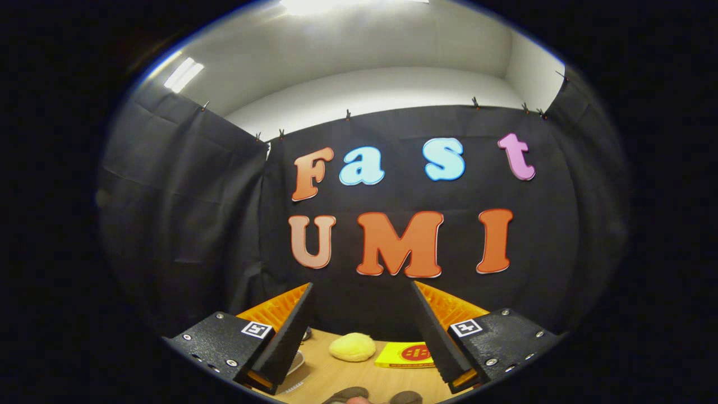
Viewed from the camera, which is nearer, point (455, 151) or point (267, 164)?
point (455, 151)

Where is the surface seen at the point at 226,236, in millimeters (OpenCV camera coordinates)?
(-804, 180, 850)

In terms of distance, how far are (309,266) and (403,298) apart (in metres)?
0.50

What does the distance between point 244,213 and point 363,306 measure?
93.7 centimetres

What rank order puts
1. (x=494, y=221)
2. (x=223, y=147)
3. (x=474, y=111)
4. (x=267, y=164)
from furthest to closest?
1. (x=267, y=164)
2. (x=223, y=147)
3. (x=474, y=111)
4. (x=494, y=221)

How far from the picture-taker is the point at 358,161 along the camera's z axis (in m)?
0.90

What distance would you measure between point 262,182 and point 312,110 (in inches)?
38.73

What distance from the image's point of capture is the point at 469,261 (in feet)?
1.98

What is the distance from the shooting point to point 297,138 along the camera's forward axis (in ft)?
3.84

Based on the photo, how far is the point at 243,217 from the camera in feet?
3.23

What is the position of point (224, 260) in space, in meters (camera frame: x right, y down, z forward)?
(-0.802, 0.331, 0.796)

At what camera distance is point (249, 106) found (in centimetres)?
192.6

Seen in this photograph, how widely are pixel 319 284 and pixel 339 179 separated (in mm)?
619

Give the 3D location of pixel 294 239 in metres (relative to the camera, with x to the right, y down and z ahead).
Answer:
(-0.384, 0.190, 0.953)

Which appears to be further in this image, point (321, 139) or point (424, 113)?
point (321, 139)

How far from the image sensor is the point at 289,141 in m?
1.20

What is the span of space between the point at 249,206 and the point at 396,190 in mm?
931

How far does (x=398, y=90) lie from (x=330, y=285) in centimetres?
178.8

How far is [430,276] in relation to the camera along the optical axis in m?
0.65

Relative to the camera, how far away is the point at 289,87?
5.916 feet

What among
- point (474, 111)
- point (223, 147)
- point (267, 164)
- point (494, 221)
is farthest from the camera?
point (267, 164)

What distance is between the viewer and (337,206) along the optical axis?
88.7 cm
